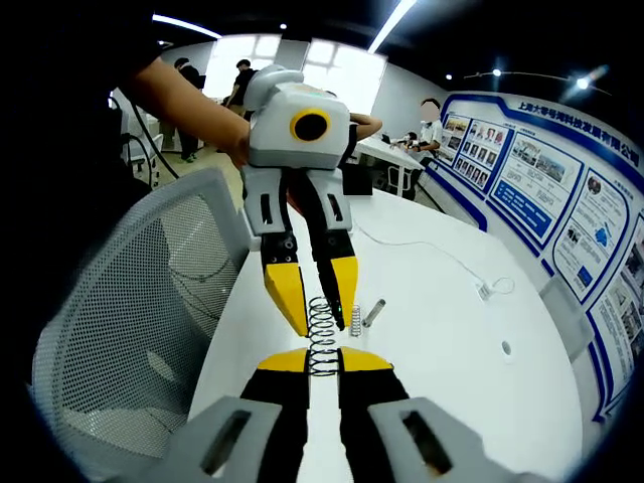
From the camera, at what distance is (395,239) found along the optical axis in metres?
0.552

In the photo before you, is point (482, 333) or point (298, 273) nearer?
point (298, 273)

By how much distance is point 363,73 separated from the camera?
3269 millimetres

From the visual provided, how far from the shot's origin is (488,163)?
2.185 meters

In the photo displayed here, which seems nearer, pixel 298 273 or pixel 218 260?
pixel 298 273

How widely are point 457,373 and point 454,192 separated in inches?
140.66

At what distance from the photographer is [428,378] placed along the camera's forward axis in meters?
0.254

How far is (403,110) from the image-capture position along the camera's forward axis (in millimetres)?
3620

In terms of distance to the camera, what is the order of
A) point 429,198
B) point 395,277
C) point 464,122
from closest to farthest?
point 395,277
point 464,122
point 429,198

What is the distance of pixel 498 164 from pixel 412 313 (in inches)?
118.05

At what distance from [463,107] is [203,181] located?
14.751 ft

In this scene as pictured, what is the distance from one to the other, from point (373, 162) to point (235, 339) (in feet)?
8.703

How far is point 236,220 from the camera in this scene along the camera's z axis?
14.11 inches

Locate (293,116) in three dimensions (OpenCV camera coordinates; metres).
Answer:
(-0.021, -0.086, 0.117)

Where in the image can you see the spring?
(322, 338)

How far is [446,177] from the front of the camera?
327.9cm

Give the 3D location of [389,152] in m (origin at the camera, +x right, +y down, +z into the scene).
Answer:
(0.699, -1.048, 2.065)

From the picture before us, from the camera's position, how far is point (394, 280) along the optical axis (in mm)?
419
